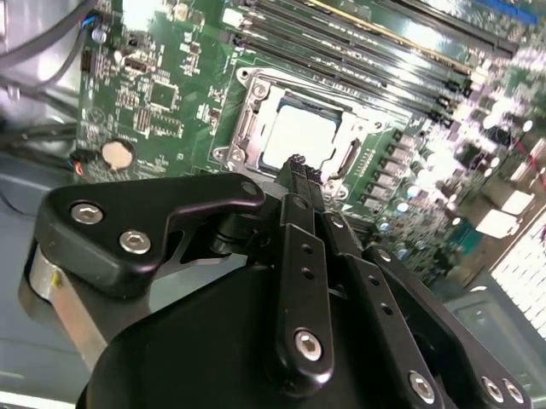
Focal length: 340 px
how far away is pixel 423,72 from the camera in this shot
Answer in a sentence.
Pixel 423,72 lies at roughly 207 mm from the camera.
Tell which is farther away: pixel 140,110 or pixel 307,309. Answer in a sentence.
Of pixel 140,110 and pixel 307,309, the more remote from the camera is pixel 140,110.
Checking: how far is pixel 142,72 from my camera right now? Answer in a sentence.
The distance from the camera to pixel 142,72 is 208 mm.
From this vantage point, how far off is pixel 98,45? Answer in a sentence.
Pixel 98,45 sits 202 mm from the camera.
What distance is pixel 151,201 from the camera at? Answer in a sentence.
The range from the camera to pixel 151,201 is 84 mm.
